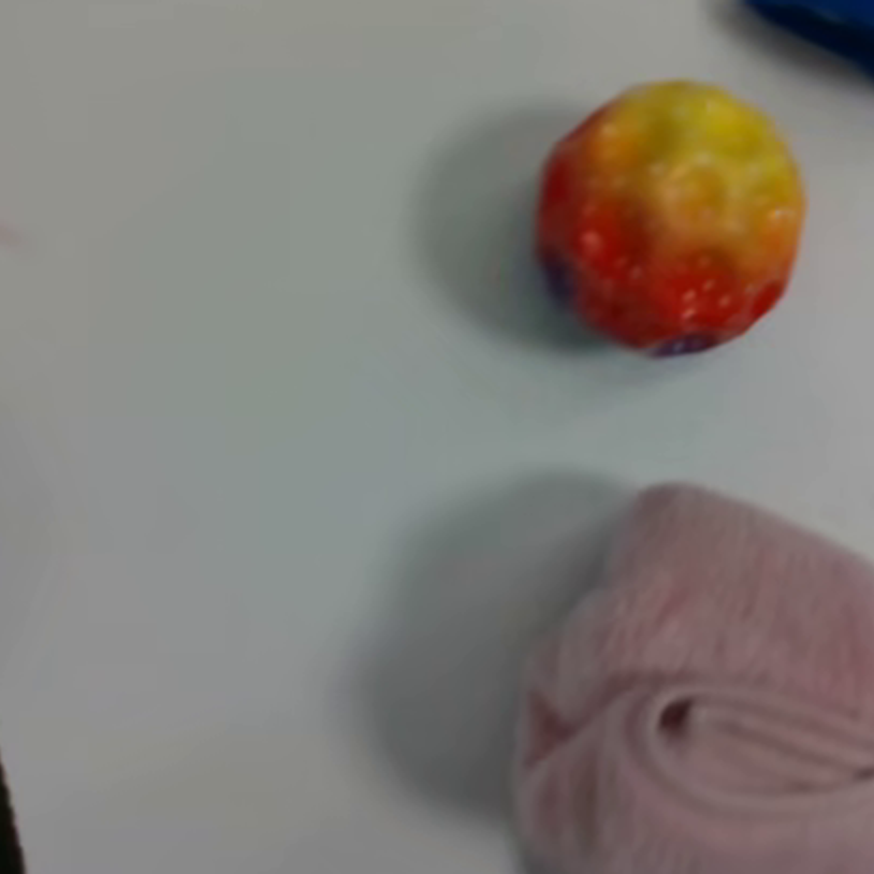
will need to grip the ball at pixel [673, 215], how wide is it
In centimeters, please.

The ball at pixel [673, 215]: about 7 cm.

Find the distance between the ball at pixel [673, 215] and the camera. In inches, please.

It's 13 in away.

